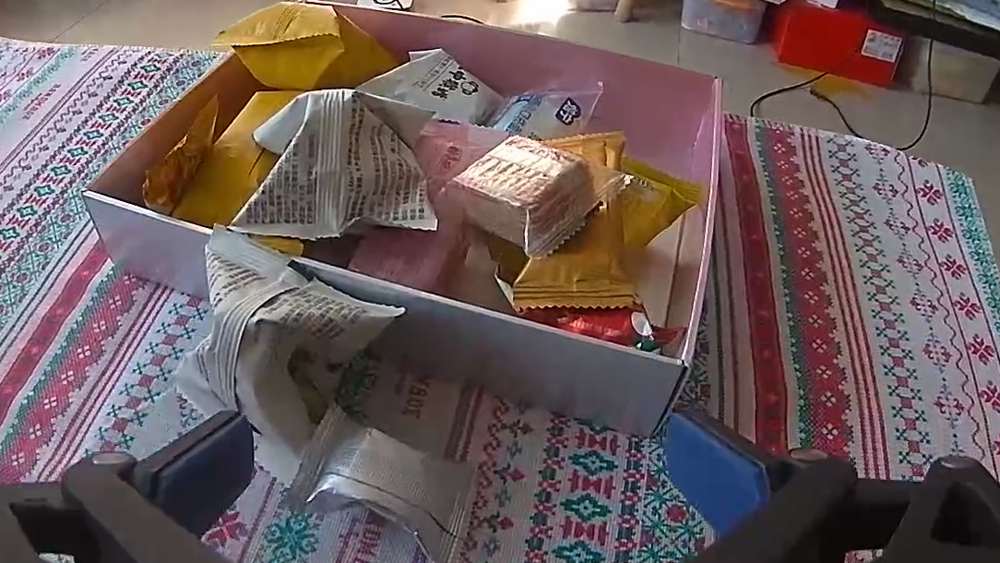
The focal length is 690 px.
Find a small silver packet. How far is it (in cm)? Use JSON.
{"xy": [350, 461], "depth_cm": 20.8}
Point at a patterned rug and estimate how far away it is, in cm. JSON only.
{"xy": [857, 329], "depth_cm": 27.6}
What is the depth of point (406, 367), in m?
0.26
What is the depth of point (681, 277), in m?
0.29
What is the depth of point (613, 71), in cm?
35.7
